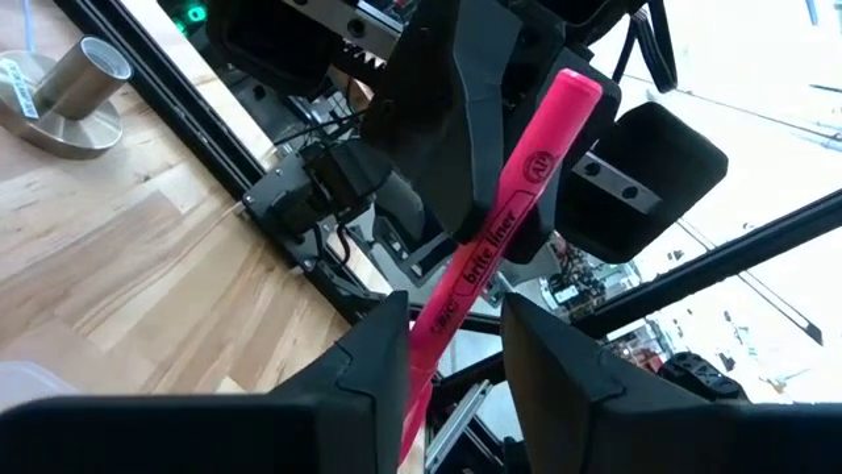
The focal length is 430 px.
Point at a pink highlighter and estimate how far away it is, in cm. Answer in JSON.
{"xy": [574, 92], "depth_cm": 8.6}
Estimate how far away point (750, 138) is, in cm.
336.4
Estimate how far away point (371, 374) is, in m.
0.068
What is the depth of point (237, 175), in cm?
52.9
